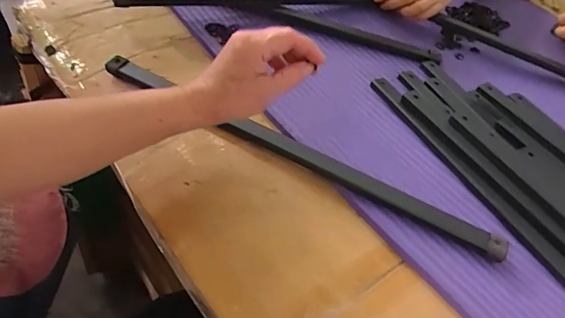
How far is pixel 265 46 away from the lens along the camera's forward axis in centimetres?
36.4

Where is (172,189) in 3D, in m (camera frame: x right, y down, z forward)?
(-0.105, 0.030, 0.430)

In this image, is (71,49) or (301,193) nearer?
(301,193)

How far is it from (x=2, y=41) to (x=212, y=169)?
44.96 inches

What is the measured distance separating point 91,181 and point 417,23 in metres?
0.563

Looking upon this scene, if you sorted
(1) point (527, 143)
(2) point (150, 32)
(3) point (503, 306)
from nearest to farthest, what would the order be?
(3) point (503, 306) → (1) point (527, 143) → (2) point (150, 32)

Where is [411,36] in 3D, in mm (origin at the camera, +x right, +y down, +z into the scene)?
(202, -192, 699)

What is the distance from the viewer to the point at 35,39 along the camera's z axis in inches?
21.02

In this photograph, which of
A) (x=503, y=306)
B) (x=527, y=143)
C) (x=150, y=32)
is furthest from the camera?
(x=150, y=32)

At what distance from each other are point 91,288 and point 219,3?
73.1cm

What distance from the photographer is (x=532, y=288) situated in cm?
39.7

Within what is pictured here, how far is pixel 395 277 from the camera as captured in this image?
0.384 meters

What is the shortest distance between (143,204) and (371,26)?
460 millimetres

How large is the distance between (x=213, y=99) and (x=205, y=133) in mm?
101

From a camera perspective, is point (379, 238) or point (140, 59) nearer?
point (379, 238)

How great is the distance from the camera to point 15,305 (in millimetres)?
702

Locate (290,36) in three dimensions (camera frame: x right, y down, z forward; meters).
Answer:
(0.006, -0.101, 0.367)

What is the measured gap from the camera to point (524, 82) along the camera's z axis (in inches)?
26.31

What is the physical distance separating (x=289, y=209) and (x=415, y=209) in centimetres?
12.0

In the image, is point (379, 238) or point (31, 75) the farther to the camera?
point (31, 75)

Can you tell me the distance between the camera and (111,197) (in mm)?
736

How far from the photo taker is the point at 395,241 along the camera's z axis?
0.412 metres

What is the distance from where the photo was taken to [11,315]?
0.702 metres
